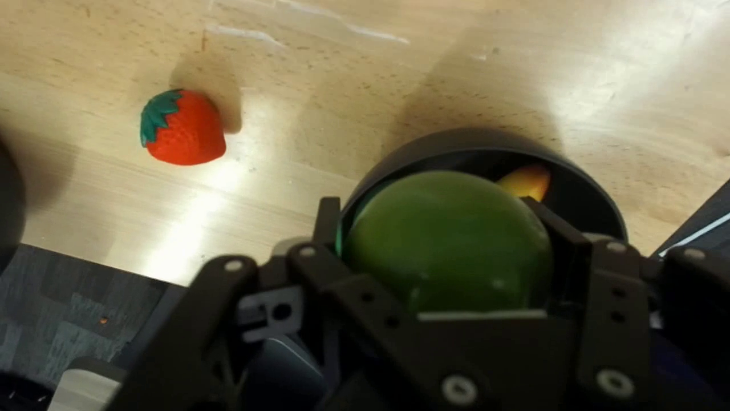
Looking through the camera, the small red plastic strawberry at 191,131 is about 24.1 centimetres away.
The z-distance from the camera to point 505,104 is 24.7 centimetres.
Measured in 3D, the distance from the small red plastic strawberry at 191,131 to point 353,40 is 10.6 centimetres.
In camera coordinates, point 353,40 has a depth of 23.5 centimetres.
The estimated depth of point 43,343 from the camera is 205.9 centimetres.
